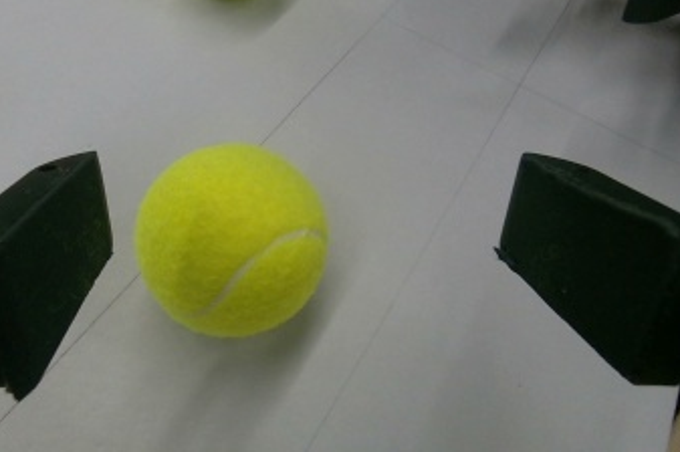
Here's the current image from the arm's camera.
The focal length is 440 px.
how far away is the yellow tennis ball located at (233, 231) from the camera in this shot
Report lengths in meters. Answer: approximately 0.125 meters
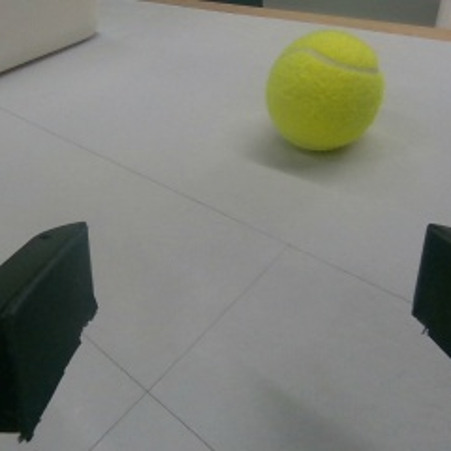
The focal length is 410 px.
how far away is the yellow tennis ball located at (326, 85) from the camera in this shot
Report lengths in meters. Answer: approximately 0.211 meters
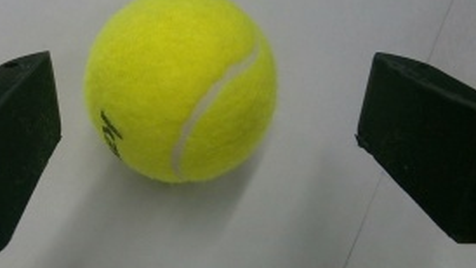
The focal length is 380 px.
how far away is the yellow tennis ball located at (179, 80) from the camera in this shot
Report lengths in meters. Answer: approximately 0.102 meters
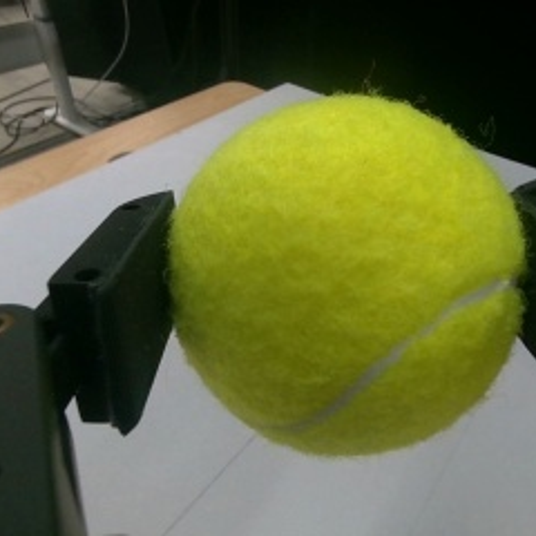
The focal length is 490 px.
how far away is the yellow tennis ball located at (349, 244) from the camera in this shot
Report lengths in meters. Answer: approximately 0.077 meters
